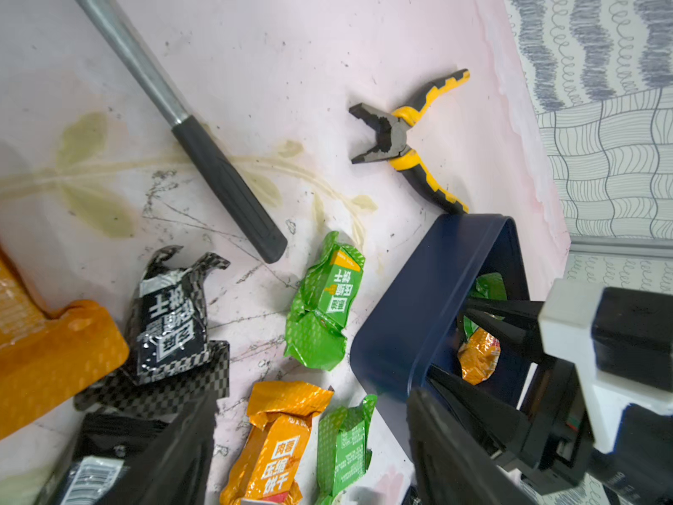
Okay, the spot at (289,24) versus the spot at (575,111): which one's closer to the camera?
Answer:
The spot at (289,24)
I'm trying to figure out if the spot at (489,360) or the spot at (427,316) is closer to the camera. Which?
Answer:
The spot at (427,316)
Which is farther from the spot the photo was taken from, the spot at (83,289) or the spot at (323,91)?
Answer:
The spot at (323,91)
